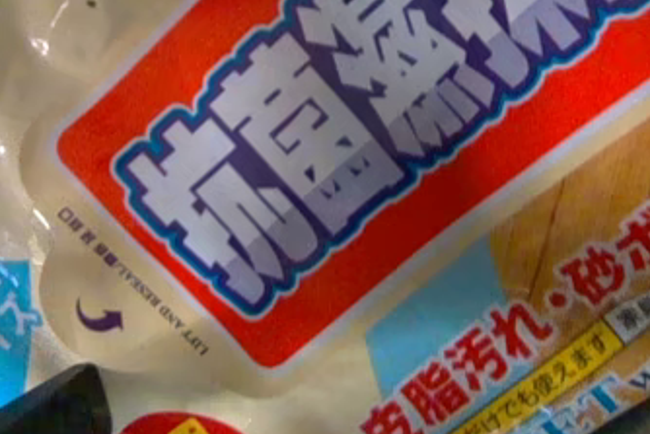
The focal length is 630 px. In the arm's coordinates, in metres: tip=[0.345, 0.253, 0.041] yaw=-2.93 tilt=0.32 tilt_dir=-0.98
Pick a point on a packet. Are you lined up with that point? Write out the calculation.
Packet: at (230, 82)
Going straight down, the gripper lands at: (391, 396)
Error right in the image ≈ -0.019 m
Error up in the image ≈ 0.047 m
Image right, in the arm's axes = (cos(yaw), sin(yaw)) = (cos(-2.93), sin(-2.93)) = (-0.978, -0.210)
Image up, in the arm's axes = (-sin(yaw), cos(yaw)) = (0.210, -0.978)
Move = error right * image right + error up * image up = -0.019 * (-0.978, -0.210) + 0.047 * (0.210, -0.978) = (0.028, -0.042) m
Goal = tip + move = (0.345, 0.253) + (0.028, -0.042) = (0.373, 0.211) m
Length of the move = sqrt(0.028^2 + (-0.042)^2) = 0.050 m
Lined up (within 0.02 m)? 0.050 >= 0.02, so no
